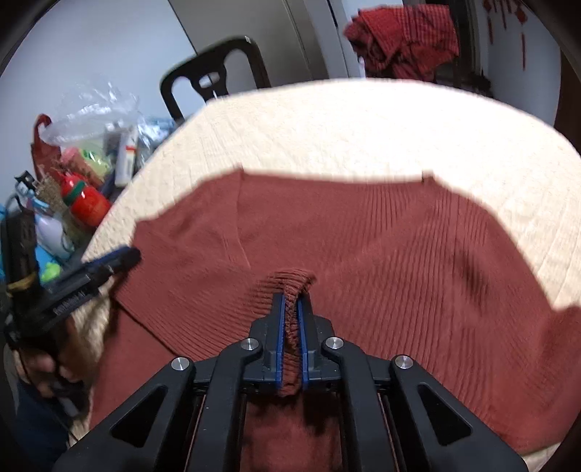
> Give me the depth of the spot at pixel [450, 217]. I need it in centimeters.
12.5 cm.
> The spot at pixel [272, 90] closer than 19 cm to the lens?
No.
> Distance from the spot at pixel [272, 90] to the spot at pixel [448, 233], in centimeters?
46.4 cm.
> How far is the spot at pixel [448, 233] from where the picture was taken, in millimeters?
120 mm.
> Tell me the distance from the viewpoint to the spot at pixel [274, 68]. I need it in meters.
0.787 m.
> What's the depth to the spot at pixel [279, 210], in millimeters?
183 mm.
